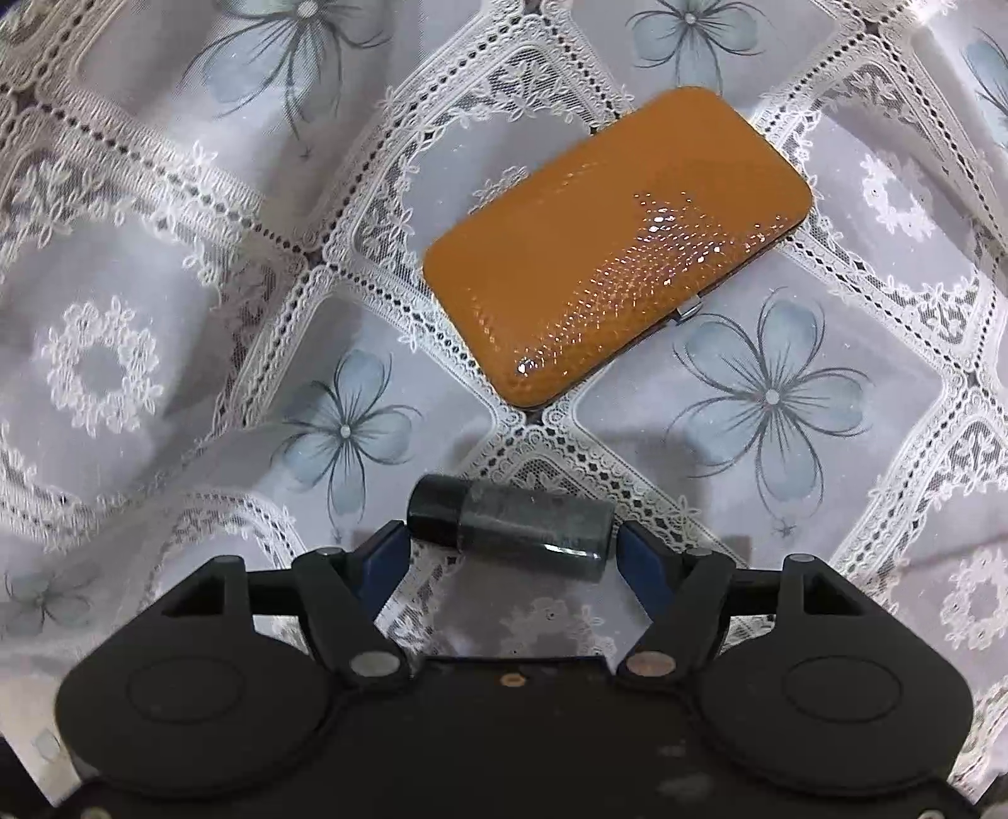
Poking the orange case at <659, 206> so it moves toward the image's vertical centre line: left or right side? Return JSON.

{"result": "right"}

Could a hand that only just wraps around the orange case at <659, 206> manage to wrap around the cylinder at <540, 530>? Return JSON.

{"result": "yes"}

